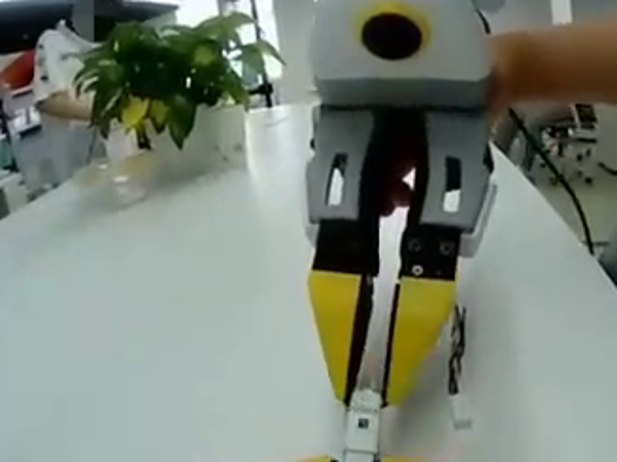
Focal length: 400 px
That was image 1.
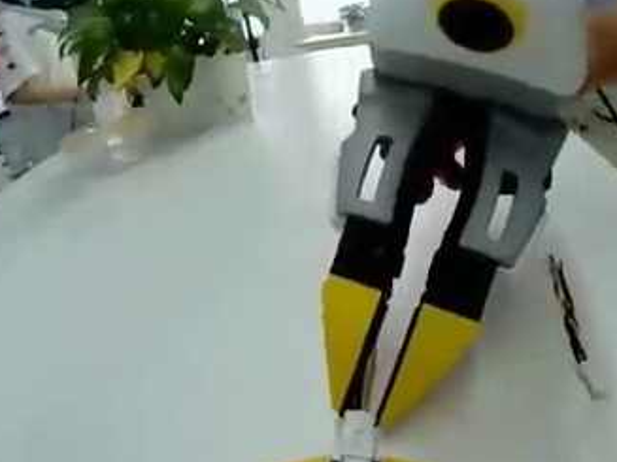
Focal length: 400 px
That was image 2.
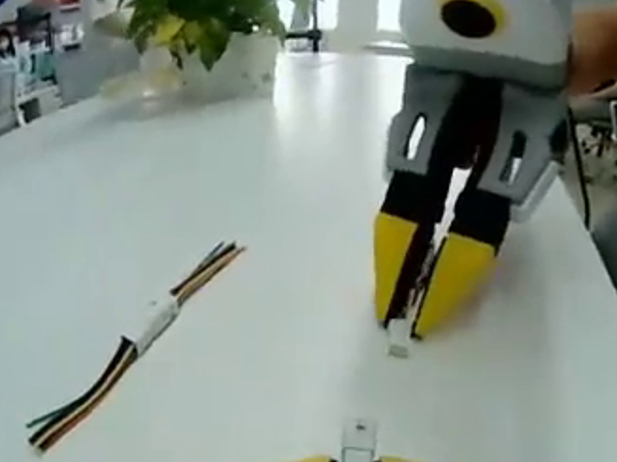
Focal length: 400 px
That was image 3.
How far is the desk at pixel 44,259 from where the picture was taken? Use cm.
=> Approximately 24.6 cm
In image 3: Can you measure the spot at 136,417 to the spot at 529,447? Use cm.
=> Approximately 15.1 cm
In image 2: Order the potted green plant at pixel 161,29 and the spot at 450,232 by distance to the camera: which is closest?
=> The spot at 450,232
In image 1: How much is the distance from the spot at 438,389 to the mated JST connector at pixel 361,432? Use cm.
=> Approximately 7.6 cm
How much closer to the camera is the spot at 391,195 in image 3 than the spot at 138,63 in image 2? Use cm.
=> 32.2 cm
